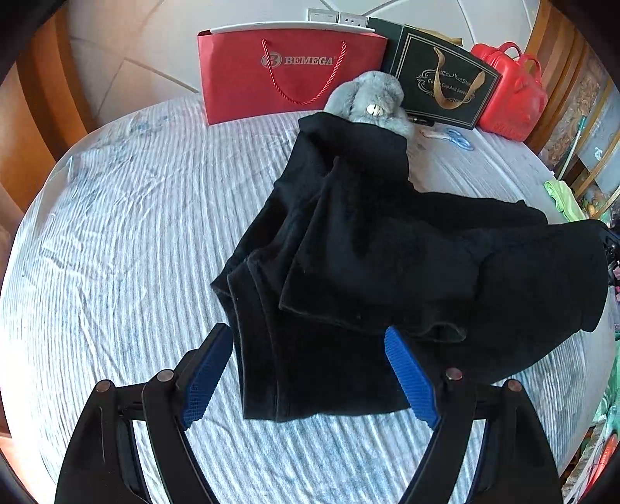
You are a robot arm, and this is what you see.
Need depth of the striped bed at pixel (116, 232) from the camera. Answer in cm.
20.1 centimetres.
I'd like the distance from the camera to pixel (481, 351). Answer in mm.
161 millimetres.
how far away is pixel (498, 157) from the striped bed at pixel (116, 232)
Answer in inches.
27.0 inches.
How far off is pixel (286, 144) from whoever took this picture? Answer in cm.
27.9 centimetres.
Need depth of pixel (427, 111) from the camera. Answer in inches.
13.9 inches.
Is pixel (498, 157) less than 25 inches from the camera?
Yes.
